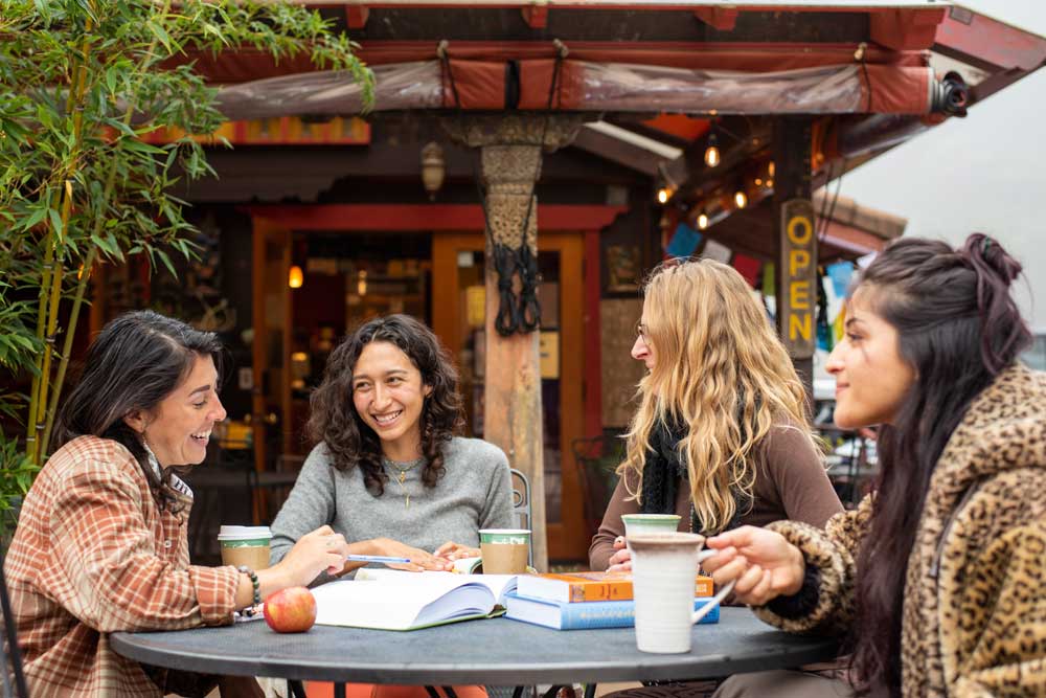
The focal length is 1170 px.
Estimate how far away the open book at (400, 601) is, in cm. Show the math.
Endpoints: (313, 596), (502, 603)
True size ≈ 33.8 cm
Size in the image = sqrt((502 - 313)^2 + (603 - 596)^2) = 189 px
Distance from the camera = focal length * true size / size in the image = 1170 * 33.8 / 189 = 209.2 cm
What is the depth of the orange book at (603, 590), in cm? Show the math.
Endpoints: (516, 587), (714, 587)
True size ≈ 34.5 cm
Size in the image = 714 - 516 = 198 px
Distance from the camera = focal length * true size / size in the image = 1170 * 34.5 / 198 = 203.9 cm
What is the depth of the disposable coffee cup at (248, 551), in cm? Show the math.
Endpoints: (217, 538), (271, 538)
True size ≈ 11.1 cm
Size in the image = 271 - 217 = 54 px
Distance from the camera = focal length * true size / size in the image = 1170 * 11.1 / 54 = 240.5 cm
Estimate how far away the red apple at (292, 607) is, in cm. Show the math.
Endpoints: (262, 610), (316, 610)
True size ≈ 9.1 cm
Size in the image = 316 - 262 = 54 px
Distance from the camera = focal length * true size / size in the image = 1170 * 9.1 / 54 = 197.2 cm
